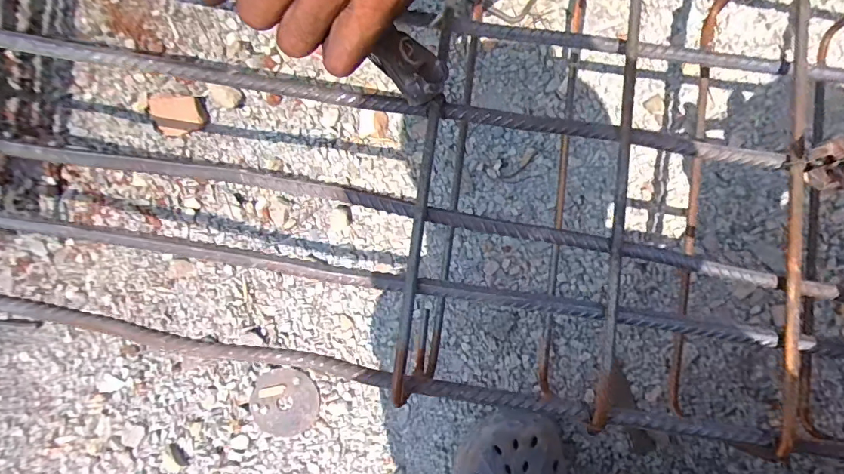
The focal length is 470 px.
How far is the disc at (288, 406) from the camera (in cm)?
46.9
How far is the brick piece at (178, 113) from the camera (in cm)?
46.3
